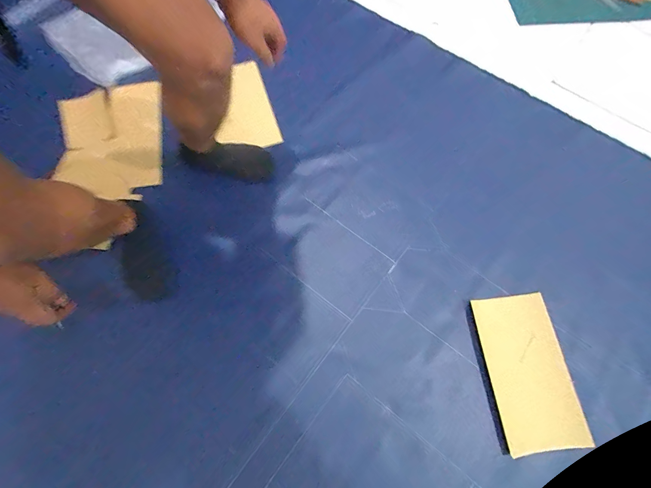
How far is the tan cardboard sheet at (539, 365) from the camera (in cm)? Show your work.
Endpoints: (511, 296), (551, 451)
Actual span: about 32.9 cm
Span in pixels = sqrt((551 - 511)^2 + (451 - 296)^2) = 160 px
Focal length: about 310 px
Depth = focal length * actual span / span in pixels = 310 * 32.9 / 160 = 63.7 cm
